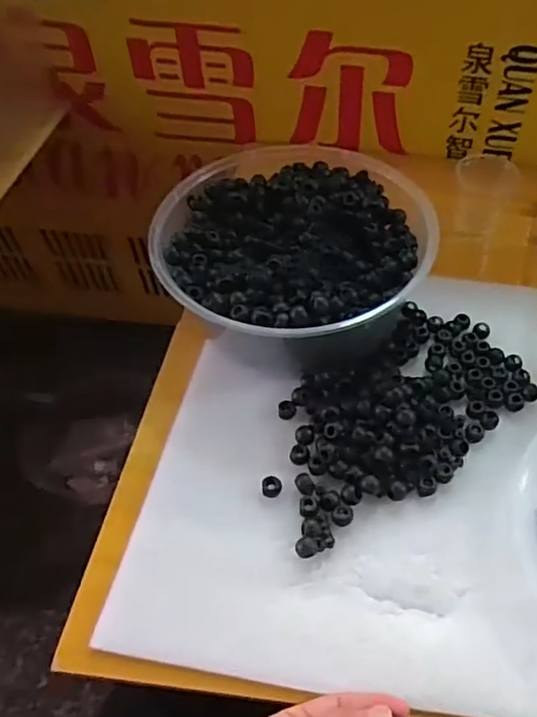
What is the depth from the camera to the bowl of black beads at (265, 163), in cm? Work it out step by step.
Edge pixels: (148, 249), (438, 249)
Actual size across the view ≈ 28.1 cm
Size in pixels = 438 - 148 = 290 px
Focal length ≈ 600 px
Depth = focal length · actual size / size in pixels = 600 · 28.1 / 290 = 58.1 cm
